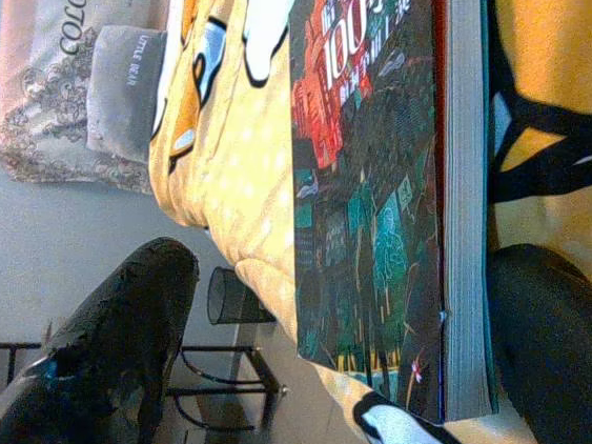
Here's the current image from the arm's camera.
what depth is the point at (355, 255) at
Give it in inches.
5.6 in
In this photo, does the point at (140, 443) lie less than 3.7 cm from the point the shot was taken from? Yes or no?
no
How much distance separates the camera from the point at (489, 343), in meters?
0.090 m
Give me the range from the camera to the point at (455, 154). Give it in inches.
3.8 in
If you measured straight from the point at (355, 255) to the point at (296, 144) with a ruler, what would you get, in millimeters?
87 mm
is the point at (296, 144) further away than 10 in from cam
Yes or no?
no
